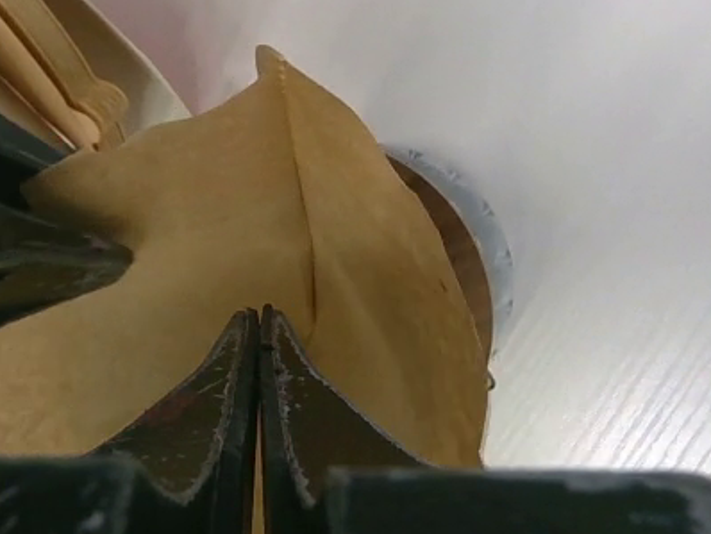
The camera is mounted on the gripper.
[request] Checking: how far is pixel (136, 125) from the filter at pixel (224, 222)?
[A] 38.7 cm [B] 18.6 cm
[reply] B
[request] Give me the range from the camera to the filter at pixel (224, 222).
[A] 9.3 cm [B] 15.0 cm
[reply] B
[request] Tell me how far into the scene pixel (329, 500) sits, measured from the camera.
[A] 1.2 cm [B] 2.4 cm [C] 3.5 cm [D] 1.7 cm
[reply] C
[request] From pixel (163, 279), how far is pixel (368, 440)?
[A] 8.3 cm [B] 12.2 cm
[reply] A
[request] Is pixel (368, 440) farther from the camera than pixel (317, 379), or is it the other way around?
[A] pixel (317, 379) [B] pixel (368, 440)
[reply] A
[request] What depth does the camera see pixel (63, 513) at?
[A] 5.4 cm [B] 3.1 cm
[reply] B
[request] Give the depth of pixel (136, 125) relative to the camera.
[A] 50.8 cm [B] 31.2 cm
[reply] B
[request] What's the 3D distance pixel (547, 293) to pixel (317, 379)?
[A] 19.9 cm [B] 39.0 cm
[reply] A
